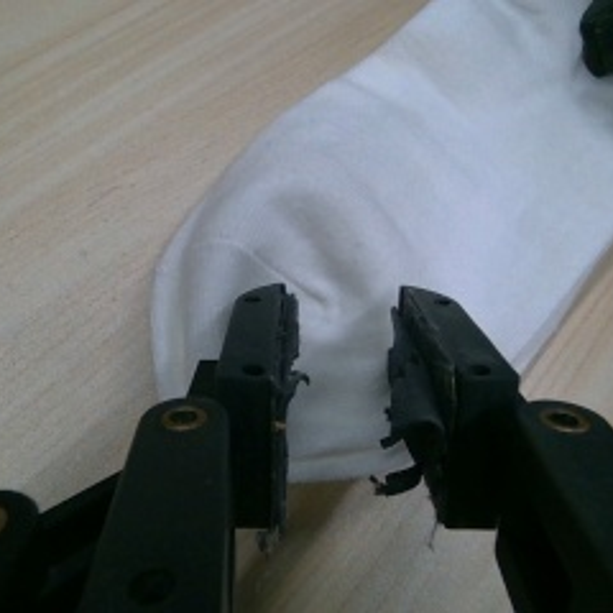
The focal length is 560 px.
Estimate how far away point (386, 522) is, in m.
0.105
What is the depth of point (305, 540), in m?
0.101
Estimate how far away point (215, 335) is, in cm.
9.7
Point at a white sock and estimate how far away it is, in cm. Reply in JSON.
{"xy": [445, 192], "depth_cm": 13.0}
